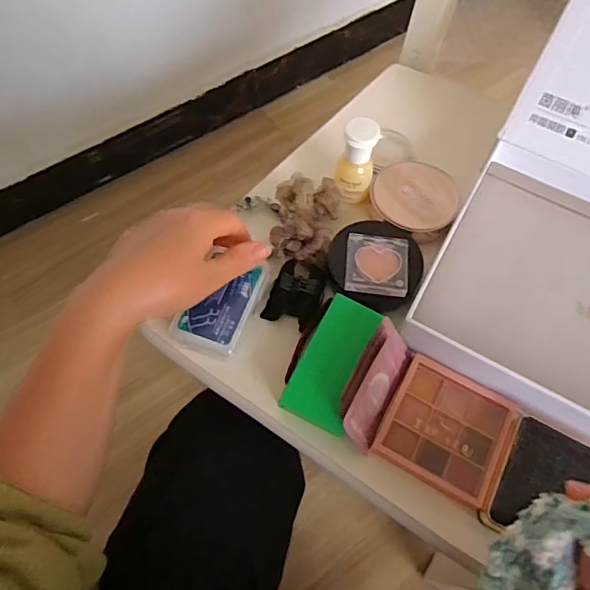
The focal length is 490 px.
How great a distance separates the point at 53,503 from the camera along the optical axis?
1.006ft

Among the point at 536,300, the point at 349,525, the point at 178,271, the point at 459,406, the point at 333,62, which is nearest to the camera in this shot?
the point at 178,271

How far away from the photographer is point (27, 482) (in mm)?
293

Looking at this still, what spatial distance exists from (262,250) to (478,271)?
0.18 metres

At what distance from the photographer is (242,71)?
3.103 ft

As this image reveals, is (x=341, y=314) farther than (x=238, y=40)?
No

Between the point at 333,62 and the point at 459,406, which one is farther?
the point at 333,62

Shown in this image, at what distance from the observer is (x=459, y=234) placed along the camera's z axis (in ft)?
1.33

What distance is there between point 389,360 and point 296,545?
47.6cm

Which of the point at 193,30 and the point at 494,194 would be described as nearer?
the point at 494,194

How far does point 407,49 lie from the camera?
49.9 cm

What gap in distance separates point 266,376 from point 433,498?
0.453 ft

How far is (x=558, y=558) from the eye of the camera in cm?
19.0

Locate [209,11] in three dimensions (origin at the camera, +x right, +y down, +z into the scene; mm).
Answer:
(-146, -485, 834)

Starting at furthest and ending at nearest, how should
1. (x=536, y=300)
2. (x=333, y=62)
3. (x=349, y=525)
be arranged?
(x=333, y=62) > (x=349, y=525) > (x=536, y=300)

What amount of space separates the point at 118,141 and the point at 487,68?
65.3 cm

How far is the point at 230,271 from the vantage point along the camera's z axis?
333mm

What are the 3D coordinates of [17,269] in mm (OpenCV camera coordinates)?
(-510, -46, 897)

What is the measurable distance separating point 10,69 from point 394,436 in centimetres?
74.5

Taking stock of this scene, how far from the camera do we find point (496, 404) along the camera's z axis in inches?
13.32

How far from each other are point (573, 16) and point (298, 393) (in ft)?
1.13

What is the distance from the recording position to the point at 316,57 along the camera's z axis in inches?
40.20

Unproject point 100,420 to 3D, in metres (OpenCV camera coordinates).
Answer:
(-0.127, 0.082, 0.318)
